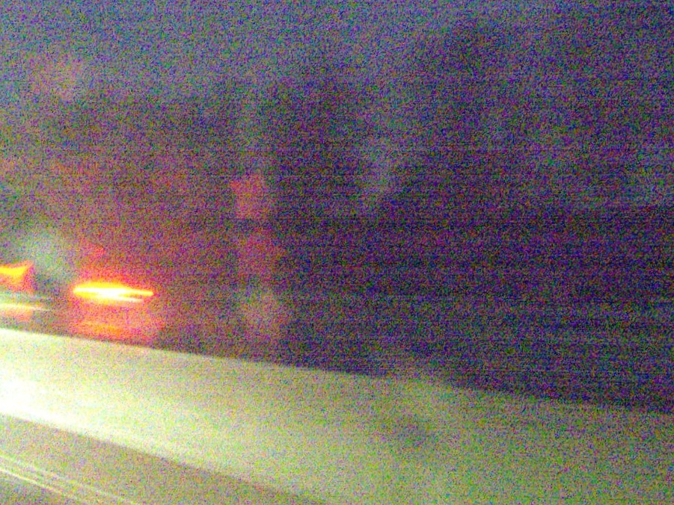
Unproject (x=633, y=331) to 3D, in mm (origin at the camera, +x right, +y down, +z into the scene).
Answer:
(11070, 2860, 28719)

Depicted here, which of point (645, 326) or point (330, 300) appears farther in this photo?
point (330, 300)

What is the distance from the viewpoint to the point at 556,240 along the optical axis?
37.9 meters

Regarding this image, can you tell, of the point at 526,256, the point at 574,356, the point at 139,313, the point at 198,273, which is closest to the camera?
the point at 574,356

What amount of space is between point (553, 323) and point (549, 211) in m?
9.83

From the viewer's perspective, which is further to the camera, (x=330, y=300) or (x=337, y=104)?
(x=337, y=104)

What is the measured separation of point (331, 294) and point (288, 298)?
3420mm

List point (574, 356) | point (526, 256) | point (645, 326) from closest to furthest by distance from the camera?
point (574, 356), point (645, 326), point (526, 256)

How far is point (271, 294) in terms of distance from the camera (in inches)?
1737

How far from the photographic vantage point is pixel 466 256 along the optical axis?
131ft

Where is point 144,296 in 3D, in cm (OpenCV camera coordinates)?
(-662, 146, 2533)

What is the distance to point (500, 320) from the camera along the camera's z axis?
32.1m

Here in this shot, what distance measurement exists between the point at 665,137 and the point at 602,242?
7809 millimetres

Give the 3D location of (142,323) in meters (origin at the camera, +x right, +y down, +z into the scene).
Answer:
(-6.60, 2.36, 25.01)

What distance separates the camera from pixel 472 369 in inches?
573

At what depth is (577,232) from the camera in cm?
3755

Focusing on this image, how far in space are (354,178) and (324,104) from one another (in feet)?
17.7

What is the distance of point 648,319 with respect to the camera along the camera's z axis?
92.4 ft

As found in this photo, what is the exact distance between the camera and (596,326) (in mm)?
29552

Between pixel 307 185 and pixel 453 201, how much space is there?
13.0m

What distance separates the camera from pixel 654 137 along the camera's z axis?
132 feet

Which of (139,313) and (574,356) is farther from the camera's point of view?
(139,313)

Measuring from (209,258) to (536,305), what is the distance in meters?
28.0
